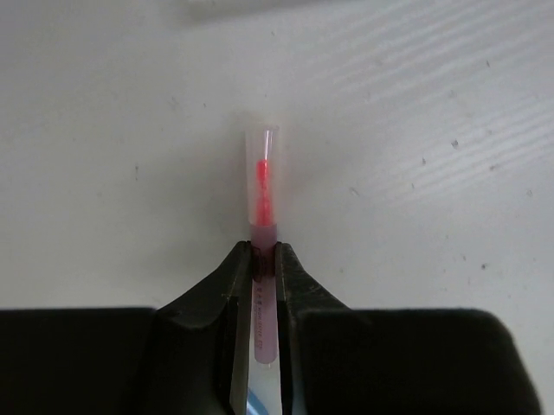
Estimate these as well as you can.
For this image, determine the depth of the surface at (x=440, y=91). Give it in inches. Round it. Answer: It's about 5 in away.
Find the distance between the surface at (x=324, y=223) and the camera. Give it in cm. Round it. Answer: It's about 15 cm away.
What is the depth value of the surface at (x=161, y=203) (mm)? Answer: It's about 151 mm away.
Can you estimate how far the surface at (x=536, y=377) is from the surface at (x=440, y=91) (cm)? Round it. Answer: Just about 17 cm.
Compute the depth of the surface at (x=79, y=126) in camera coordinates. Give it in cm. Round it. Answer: Looks like 14 cm.
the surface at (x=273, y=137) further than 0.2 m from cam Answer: no
